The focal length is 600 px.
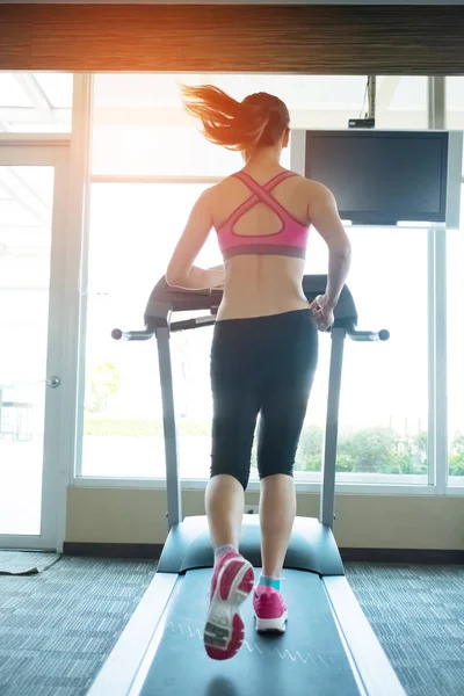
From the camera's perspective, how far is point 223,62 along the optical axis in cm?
271

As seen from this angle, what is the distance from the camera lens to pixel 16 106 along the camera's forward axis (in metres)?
3.60

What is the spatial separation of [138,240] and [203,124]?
6.67ft

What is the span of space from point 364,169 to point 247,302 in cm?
183

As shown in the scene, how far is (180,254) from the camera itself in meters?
1.70

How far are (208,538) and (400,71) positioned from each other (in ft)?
7.30

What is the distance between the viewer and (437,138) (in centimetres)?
311

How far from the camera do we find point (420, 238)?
3541 mm

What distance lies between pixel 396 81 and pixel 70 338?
2479 mm

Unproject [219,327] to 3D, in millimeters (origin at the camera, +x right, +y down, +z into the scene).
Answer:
(-34, -56, 1649)

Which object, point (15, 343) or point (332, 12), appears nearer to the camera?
point (332, 12)

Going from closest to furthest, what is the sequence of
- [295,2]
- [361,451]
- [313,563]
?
[313,563], [295,2], [361,451]

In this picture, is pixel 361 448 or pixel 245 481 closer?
pixel 245 481

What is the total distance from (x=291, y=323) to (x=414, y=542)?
2279 millimetres

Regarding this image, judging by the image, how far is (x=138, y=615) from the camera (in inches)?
71.2

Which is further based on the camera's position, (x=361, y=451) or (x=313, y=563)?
(x=361, y=451)

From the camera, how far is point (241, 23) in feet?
8.92

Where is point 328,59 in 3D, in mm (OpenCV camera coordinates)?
(440, -1308, 2701)

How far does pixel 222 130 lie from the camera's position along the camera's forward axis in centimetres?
166

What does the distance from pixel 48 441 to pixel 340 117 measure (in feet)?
8.51

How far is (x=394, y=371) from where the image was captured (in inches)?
139

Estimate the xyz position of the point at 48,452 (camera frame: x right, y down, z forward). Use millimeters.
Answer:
(-1080, 617, 3496)

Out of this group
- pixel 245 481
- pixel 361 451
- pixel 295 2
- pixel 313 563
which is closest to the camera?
pixel 245 481
